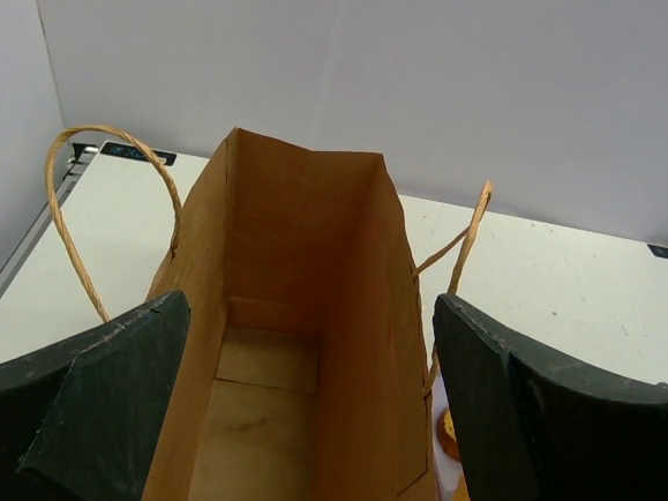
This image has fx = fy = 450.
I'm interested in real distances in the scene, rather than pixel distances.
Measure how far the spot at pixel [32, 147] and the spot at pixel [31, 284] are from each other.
Around 204 millimeters
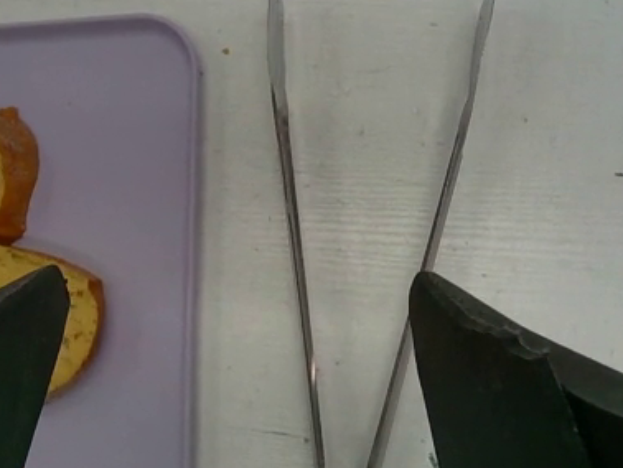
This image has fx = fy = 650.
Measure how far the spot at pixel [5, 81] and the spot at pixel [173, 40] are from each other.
Around 103 millimeters
